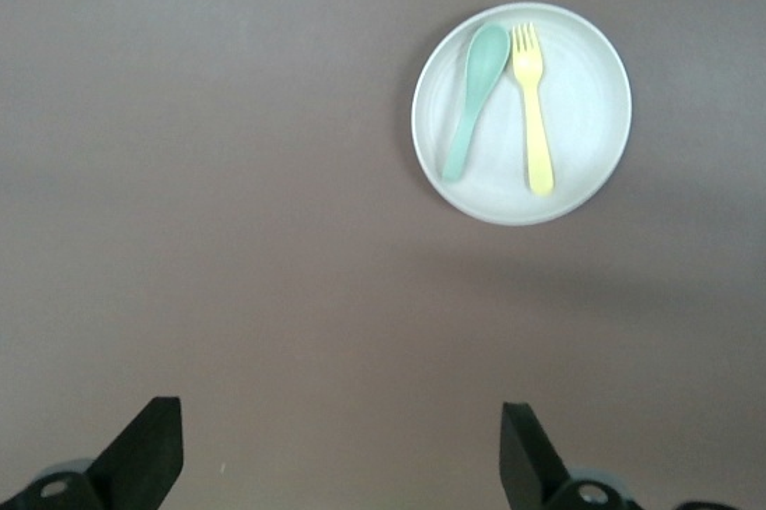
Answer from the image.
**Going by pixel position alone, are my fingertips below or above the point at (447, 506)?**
above

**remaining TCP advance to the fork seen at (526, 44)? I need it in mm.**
348mm

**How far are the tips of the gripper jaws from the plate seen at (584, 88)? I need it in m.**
0.446m

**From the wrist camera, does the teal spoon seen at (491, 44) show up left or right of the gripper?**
right

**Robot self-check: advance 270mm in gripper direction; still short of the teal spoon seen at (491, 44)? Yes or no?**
yes

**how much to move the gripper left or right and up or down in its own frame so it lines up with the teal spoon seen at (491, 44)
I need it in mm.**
114mm right, 200mm up

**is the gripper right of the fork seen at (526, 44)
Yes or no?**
no

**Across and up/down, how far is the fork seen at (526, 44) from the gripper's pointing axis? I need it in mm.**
147mm right, 201mm up

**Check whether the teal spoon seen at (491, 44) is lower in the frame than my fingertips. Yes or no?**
no

